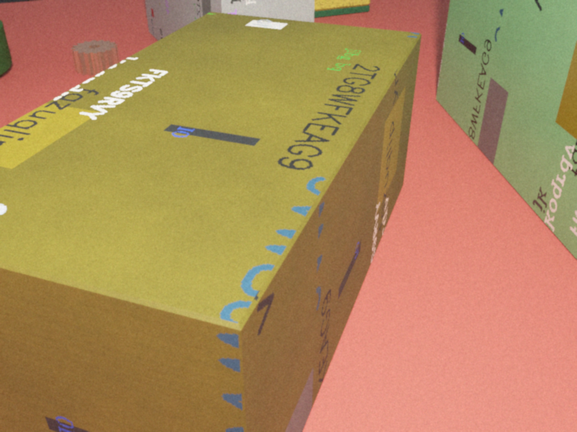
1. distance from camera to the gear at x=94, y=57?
42.7 cm
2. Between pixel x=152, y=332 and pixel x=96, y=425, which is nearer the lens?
pixel x=152, y=332
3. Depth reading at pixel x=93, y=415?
14.3 cm
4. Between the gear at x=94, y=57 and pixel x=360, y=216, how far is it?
29.5 cm
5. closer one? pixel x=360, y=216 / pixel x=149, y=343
pixel x=149, y=343
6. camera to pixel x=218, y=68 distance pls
22.4 cm
